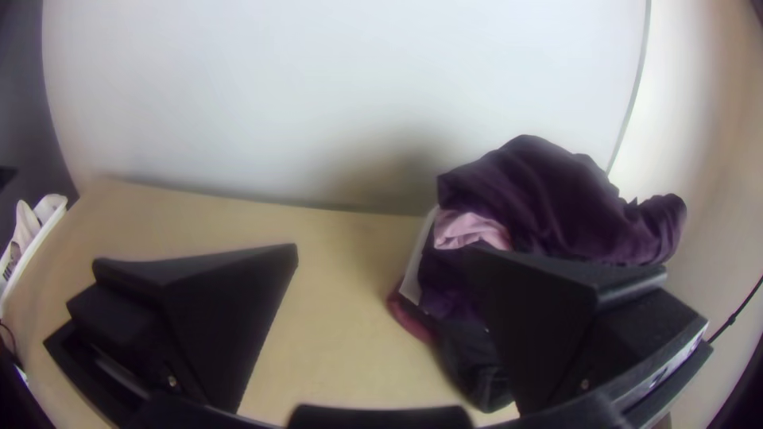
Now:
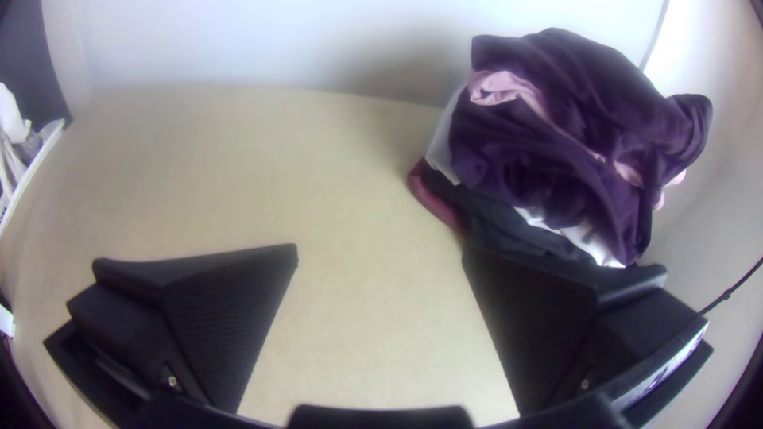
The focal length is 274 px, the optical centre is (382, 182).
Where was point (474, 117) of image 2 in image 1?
[438, 258]
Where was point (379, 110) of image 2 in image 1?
[361, 227]
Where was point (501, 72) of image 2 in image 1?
[464, 215]
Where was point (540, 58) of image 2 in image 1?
[502, 196]
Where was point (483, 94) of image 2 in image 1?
[447, 240]
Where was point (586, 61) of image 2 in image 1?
[551, 188]
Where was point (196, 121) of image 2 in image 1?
[192, 233]
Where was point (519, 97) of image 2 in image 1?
[481, 239]
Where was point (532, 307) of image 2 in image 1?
on the gripper
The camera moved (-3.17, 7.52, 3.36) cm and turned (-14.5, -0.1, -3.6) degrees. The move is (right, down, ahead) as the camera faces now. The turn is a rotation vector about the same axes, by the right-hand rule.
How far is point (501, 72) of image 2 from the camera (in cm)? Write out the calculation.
Same point in image 1: (464, 215)
Lens distortion: too large to triangulate
Estimated depth ≈ 22.6 cm
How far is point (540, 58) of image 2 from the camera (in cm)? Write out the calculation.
Same point in image 1: (502, 196)
Lens distortion: too large to triangulate
Estimated depth ≈ 20.8 cm
